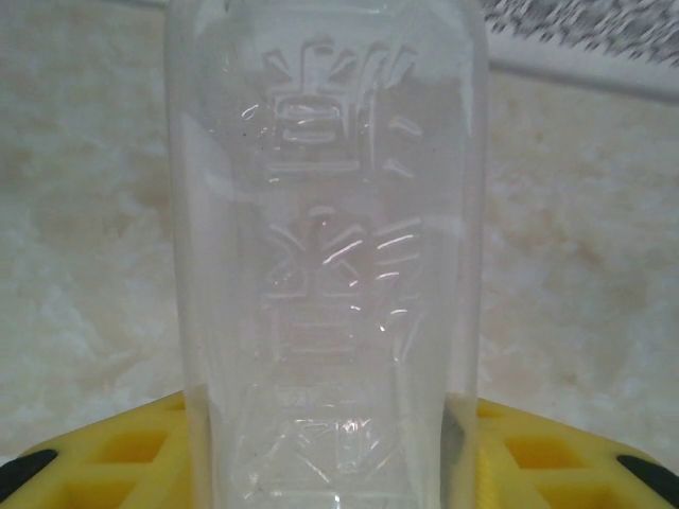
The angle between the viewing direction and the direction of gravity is 24 degrees.
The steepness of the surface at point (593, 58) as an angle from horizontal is 88 degrees.
